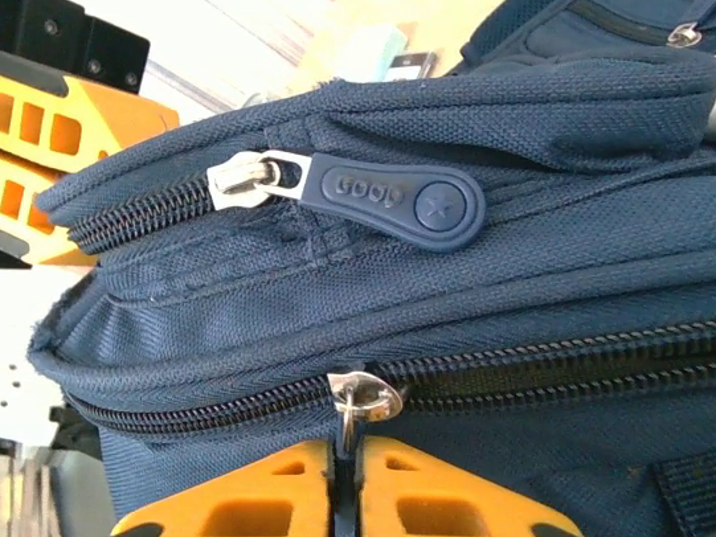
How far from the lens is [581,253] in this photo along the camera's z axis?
91mm

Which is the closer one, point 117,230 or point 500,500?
point 500,500

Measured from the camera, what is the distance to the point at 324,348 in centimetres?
9.3

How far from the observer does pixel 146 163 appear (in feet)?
0.314

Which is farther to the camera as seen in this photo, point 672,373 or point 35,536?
point 35,536

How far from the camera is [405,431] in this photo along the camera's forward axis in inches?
4.10

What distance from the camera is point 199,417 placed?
0.099 m

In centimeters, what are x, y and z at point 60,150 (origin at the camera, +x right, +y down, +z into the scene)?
(-8.2, -3.3, 14.1)

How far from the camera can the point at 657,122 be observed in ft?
0.306

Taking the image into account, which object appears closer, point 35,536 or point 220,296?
point 220,296

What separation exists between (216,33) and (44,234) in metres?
0.614

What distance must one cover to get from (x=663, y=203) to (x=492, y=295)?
35 millimetres

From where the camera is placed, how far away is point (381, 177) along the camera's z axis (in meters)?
0.092

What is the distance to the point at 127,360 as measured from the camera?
10.3cm

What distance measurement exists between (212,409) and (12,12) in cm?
16.0

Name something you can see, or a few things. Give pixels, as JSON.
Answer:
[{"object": "small silver metal zip-puller ring", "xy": [354, 396]}]

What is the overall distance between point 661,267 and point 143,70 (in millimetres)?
189

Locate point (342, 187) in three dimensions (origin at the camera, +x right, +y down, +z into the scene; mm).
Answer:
(-3, -14, 92)
